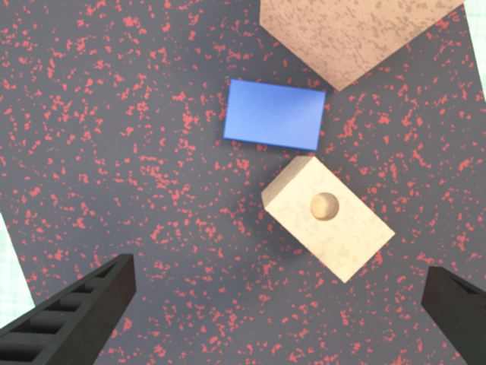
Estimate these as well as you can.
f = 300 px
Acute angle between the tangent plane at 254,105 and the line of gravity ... 90 degrees
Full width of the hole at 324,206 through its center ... 0.6 in
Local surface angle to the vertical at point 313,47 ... 0 degrees
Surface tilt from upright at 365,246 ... 90 degrees
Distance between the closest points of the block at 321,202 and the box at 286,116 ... 0.2 in
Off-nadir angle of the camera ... 6 degrees
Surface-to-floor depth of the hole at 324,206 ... 0.4 in
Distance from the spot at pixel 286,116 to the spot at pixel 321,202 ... 2.5 in
